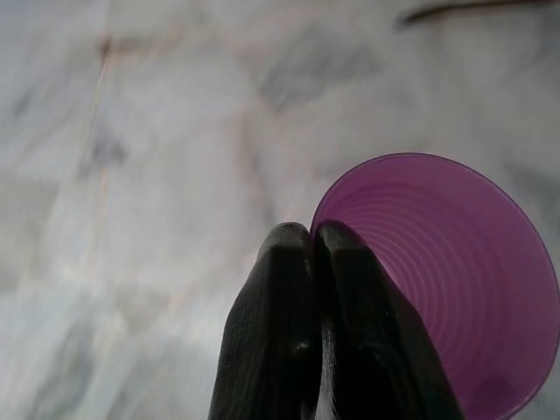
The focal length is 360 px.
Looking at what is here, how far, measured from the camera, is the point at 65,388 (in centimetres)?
66.6

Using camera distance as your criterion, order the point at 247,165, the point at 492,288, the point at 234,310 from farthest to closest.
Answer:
the point at 247,165
the point at 492,288
the point at 234,310

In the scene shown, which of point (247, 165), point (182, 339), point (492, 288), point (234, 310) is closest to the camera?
point (234, 310)

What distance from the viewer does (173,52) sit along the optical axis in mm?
802

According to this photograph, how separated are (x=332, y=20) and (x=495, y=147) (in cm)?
45.6

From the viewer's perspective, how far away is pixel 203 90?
31.03 inches

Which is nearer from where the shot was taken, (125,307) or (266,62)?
(125,307)

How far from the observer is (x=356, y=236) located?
0.083 metres

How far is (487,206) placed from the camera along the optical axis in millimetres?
123

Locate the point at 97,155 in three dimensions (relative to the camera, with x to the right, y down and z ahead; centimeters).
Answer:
(-40.7, -11.7, 77.6)

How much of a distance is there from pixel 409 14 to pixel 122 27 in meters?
0.654

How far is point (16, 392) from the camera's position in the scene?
0.670 meters

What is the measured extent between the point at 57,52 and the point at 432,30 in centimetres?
85.4

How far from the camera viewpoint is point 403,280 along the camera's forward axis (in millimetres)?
134

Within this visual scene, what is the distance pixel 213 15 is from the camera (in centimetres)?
81.3

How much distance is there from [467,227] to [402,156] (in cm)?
3.5

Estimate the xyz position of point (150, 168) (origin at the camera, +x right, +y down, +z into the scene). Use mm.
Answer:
(-286, -87, 768)

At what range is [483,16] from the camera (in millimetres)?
798

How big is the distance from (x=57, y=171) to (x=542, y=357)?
895 millimetres

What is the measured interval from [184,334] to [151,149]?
1.296 ft

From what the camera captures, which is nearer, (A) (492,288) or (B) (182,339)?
(A) (492,288)

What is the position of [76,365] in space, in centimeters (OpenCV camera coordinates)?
(-39.5, 30.0, 67.5)
